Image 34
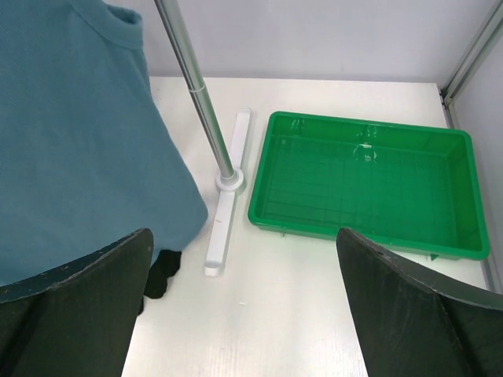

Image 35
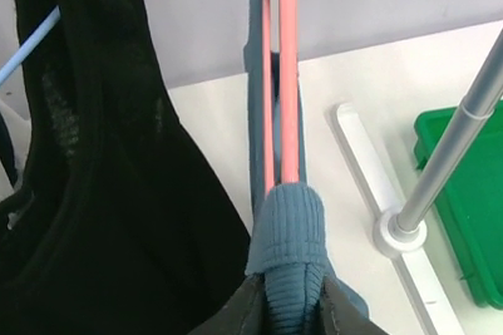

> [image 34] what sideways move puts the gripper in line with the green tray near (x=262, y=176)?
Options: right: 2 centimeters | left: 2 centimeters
right: 2 centimeters
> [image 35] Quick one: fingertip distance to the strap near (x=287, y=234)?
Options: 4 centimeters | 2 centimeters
2 centimeters
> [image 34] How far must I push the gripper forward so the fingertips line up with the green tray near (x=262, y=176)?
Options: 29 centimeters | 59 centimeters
29 centimeters
